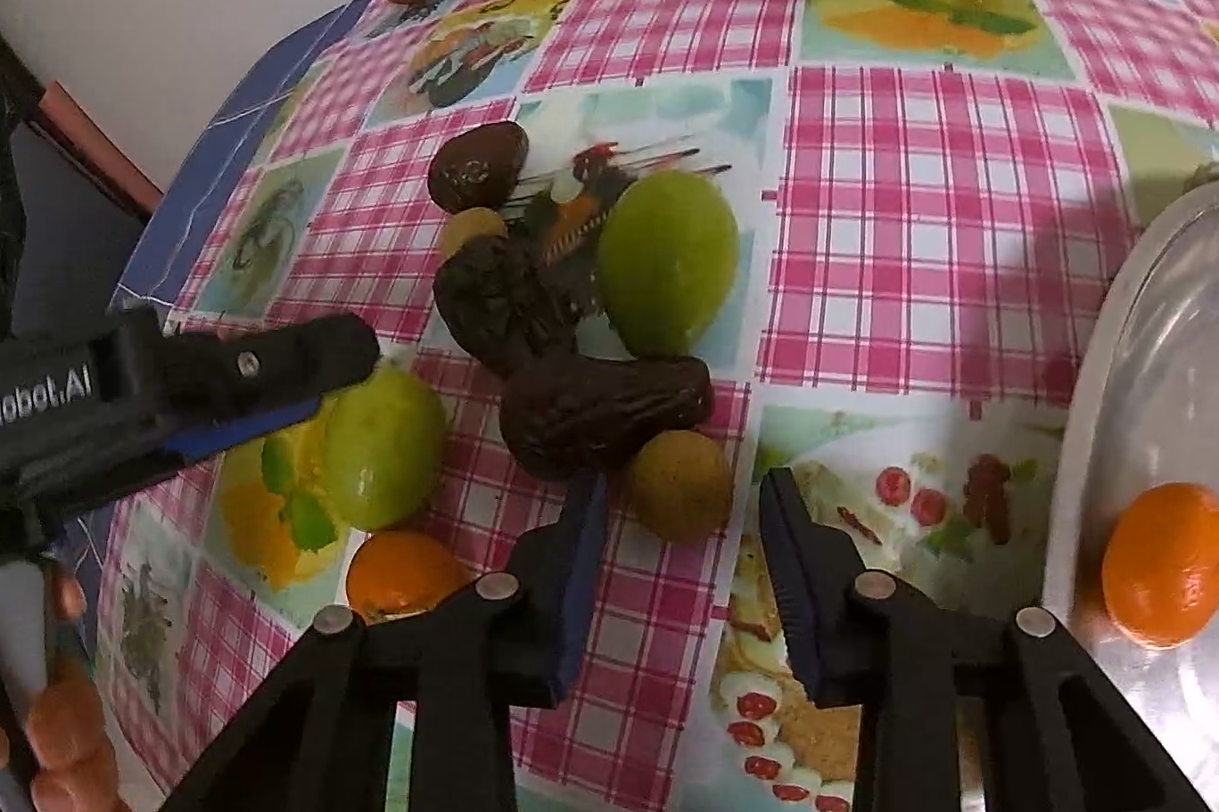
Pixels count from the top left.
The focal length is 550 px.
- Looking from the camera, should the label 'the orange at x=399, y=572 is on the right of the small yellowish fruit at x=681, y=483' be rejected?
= yes
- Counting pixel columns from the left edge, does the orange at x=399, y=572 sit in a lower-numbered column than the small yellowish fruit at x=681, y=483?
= yes
